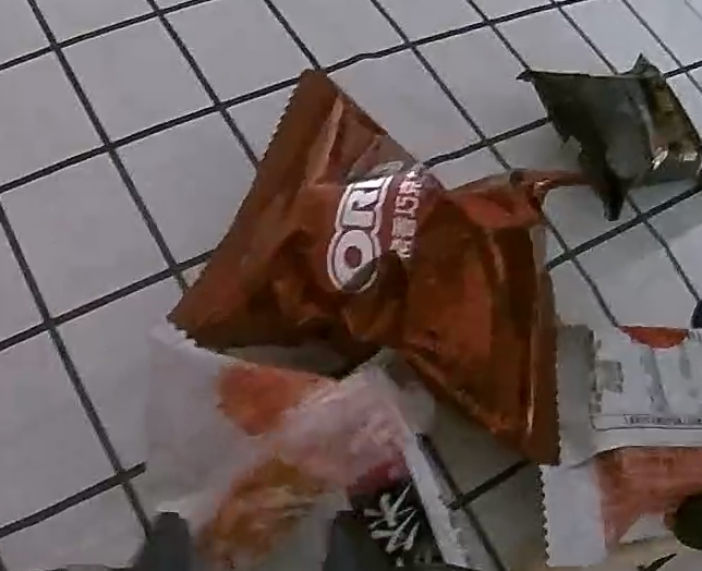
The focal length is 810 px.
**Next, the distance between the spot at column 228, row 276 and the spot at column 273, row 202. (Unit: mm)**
22 mm.

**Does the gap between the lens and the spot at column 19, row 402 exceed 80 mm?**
Yes.

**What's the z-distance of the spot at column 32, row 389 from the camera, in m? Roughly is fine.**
0.19 m.

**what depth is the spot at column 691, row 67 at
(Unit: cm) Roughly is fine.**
31 cm.

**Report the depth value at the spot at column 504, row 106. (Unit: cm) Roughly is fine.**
27 cm.

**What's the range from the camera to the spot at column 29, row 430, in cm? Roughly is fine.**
19 cm.

